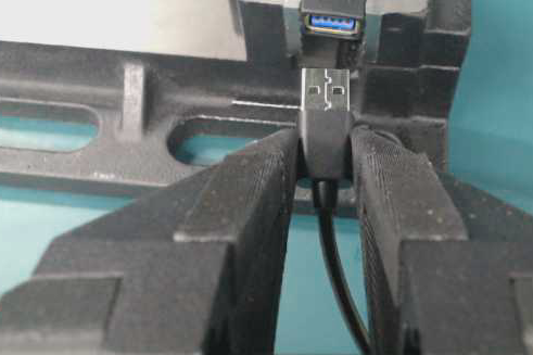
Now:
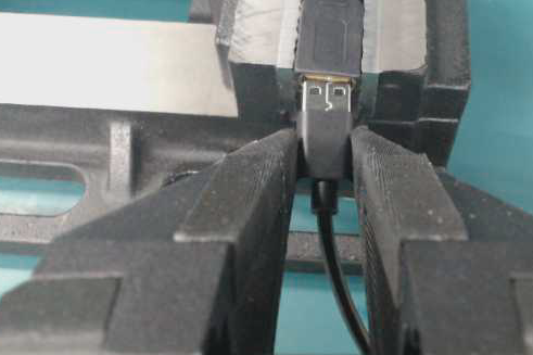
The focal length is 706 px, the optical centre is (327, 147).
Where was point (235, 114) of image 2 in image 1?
[243, 59]
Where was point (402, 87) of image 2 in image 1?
[404, 31]
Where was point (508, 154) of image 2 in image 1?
[509, 111]
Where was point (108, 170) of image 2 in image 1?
[121, 111]
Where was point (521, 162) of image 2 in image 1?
[522, 119]
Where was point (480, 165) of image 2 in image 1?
[481, 121]
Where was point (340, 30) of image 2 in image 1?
out of view
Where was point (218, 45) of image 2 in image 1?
out of view
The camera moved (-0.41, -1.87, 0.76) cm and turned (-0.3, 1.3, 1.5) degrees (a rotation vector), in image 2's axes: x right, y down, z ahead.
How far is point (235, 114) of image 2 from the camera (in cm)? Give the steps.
In image 1: (243, 59)
Lens distortion: small
With the camera's turn undone = (243, 59) rotated by (0.3, -1.3, -1.5) degrees = (224, 57)
Shift in y = 57 − 114 = -57 px
Pixels from centre = 57 − 147 = -90 px
Depth = (focal length × move down − pixels from centre × move ahead) / shift = (706 × (-1.87) − (-90) × 0.76) / (-57) = (-1320.22 − (-68.4)) / (-57) = -1251.82 / (-57) = 22.0 cm
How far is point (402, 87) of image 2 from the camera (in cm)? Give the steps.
In image 1: (404, 31)
Lens distortion: small
With the camera's turn undone = (404, 31) rotated by (0.3, -1.3, -1.5) degrees = (385, 26)
Shift in y = 26 − 87 = -61 px
Pixels from centre = 26 − 147 = -121 px
Depth = (focal length × move down − pixels from centre × move ahead) / shift = (706 × (-1.87) − (-121) × 0.76) / (-61) = (-1320.22 − (-91.96)) / (-61) = -1228.26 / (-61) = 20.1 cm
